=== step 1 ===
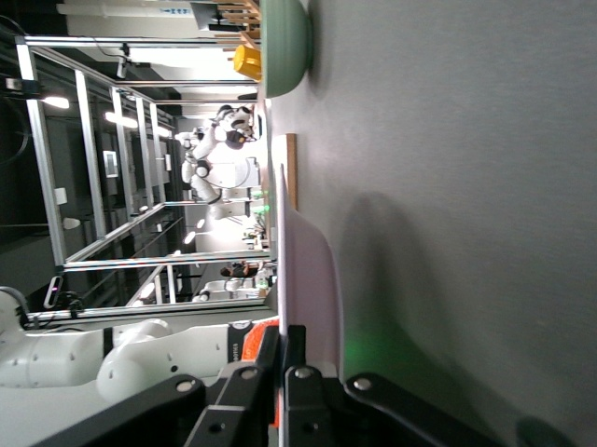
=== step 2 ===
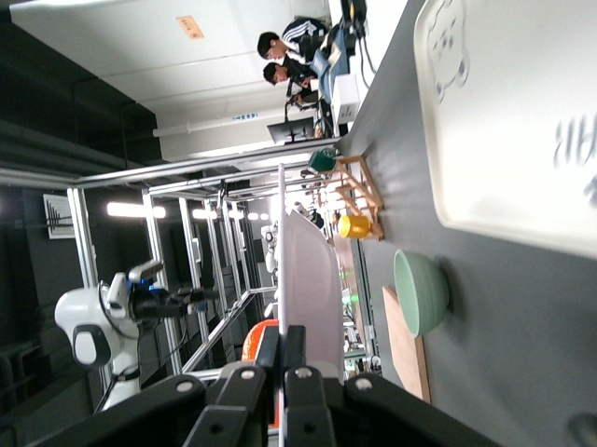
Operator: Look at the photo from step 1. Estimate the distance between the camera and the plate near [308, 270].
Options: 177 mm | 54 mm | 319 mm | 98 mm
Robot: 177 mm
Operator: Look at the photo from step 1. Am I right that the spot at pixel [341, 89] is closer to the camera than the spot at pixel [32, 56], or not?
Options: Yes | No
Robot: Yes
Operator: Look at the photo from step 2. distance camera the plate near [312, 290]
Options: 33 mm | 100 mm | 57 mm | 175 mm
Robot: 175 mm
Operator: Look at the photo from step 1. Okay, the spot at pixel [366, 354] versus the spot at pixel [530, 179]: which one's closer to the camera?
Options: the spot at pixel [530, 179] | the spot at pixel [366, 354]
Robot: the spot at pixel [530, 179]
